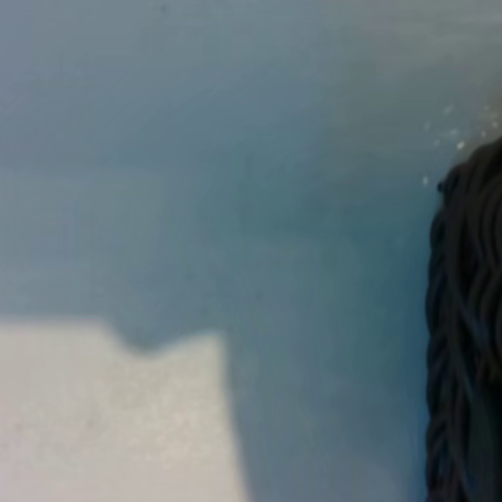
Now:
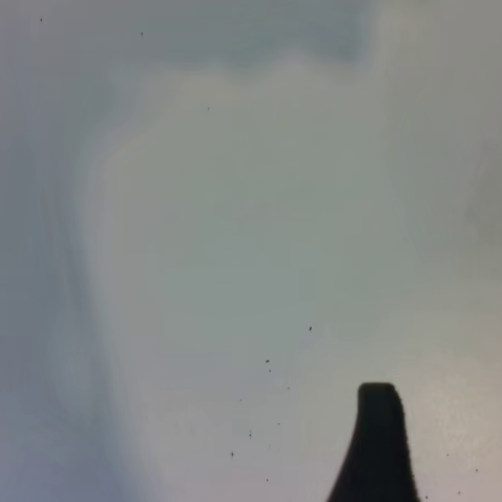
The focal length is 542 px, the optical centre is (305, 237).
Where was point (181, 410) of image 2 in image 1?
out of view
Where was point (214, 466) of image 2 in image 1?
out of view
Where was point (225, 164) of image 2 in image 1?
out of view
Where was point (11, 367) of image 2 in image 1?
out of view
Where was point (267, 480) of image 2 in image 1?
out of view
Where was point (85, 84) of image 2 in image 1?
out of view
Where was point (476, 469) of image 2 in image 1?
out of view
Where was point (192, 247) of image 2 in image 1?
out of view
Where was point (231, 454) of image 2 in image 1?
out of view
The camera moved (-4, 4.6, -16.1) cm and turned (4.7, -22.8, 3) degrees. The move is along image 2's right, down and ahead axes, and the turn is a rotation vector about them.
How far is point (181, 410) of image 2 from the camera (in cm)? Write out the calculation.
In image 1: out of view, so can't triangulate
Depth ~ 27.2 cm
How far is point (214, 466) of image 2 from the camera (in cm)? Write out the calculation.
In image 1: out of view, so can't triangulate
Depth ~ 27.4 cm
